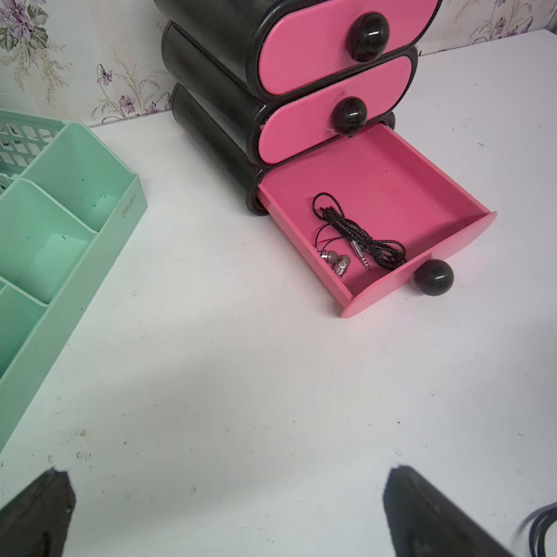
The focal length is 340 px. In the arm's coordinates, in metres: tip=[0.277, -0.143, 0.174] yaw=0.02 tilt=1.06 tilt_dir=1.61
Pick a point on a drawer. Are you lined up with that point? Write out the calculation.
Drawer: at (283, 44)
Where the gripper would land, going straight down: (235, 514)
Gap right in the image ≈ 0.038 m
Gap up in the image ≈ 0.256 m
Image right, in the arm's axes = (cos(yaw), sin(yaw)) = (cos(0.02), sin(0.02)) = (1.000, 0.020)
Image up, in the arm's axes = (-sin(yaw), cos(yaw)) = (-0.020, 1.000)
Move = gap right · image right + gap up · image up = 0.038 · (1.000, 0.020) + 0.256 · (-0.020, 1.000) = (0.033, 0.257) m
Target = tip + move = (0.277, -0.143) + (0.033, 0.257) = (0.310, 0.114) m
Distance to move = √(0.033² + 0.257²) = 0.259 m
Lined up (within 0.02 m)? 0.259 ≥ 0.02, so no
